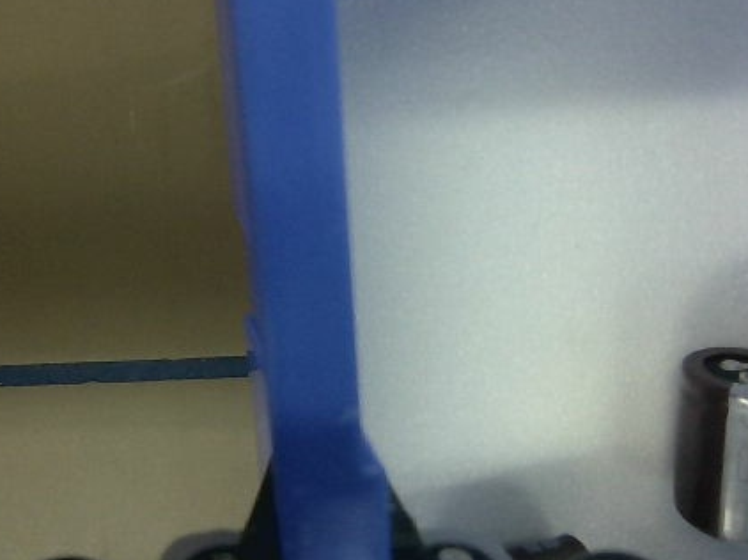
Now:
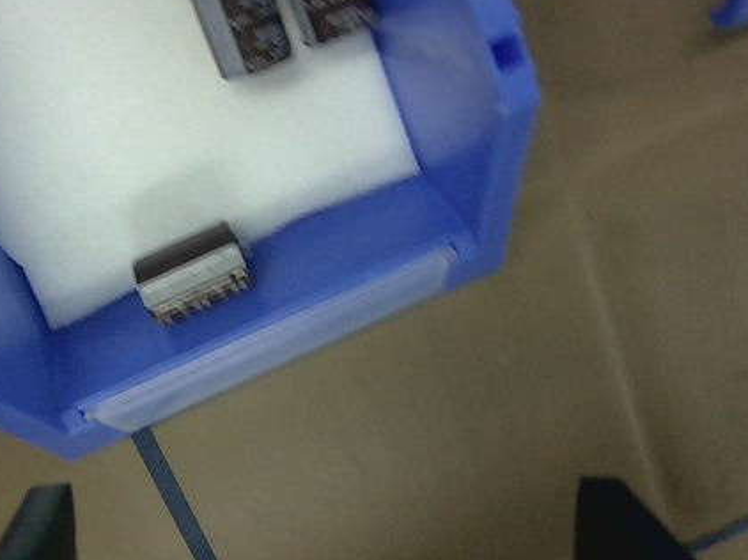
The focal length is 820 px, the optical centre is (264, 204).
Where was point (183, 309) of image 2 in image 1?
out of view
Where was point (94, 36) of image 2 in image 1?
out of view
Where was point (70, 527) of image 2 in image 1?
on the gripper
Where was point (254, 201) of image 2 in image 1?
out of view
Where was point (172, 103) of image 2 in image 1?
out of view
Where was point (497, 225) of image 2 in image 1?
out of view
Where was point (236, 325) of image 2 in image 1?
out of view
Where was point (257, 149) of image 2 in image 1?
out of view
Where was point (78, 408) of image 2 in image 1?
out of view
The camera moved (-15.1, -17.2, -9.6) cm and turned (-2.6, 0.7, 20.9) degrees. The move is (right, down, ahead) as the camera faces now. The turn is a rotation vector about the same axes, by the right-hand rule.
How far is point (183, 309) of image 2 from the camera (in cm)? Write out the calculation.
In image 1: out of view, so can't triangulate
Depth by eye ≈ 32.3 cm
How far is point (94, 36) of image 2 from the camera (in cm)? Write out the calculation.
In image 1: out of view, so can't triangulate
Depth by eye ≈ 32.2 cm
